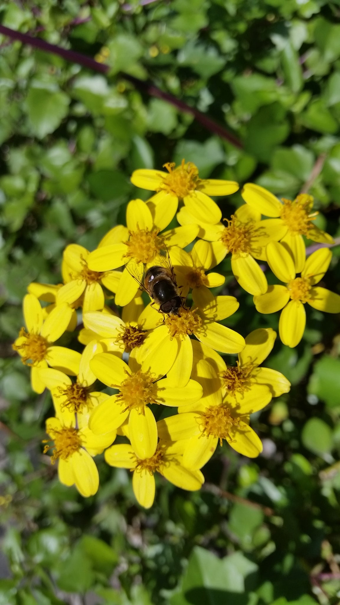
At what distance from the camera does the hoverfly at (x=160, y=283) appear?
a. 0.05m
b. 0.11m
b. 0.11m
Depth reading at the daisy-like flower at (x=137, y=245)?
a. 0.11m
b. 0.07m
c. 0.18m
a. 0.11m
When you look at this picture and think about how far things are from the camera, which would you say is nearer, point (x=315, y=323) or point (x=284, y=231)?
a. point (x=315, y=323)
b. point (x=284, y=231)
b. point (x=284, y=231)
Looking at this photo, what's the depth of the yellow flower at (x=135, y=400)?
a. 0.22m
b. 0.10m
c. 0.48m
b. 0.10m
Give an estimate of the distance between the yellow petal at (x=142, y=432) and the hoverfly at (x=160, y=283). Round it.
0.03m
Tell me if the yellow petal at (x=142, y=432) is beyond 0.2m from the camera.
a. Yes
b. No
b. No
What's the camera's distance to point (x=184, y=276)?
a. 0.07m
b. 0.11m
c. 0.04m
b. 0.11m
Point (x=233, y=57) is less than 0.3m from camera, true?
a. No
b. Yes
b. Yes
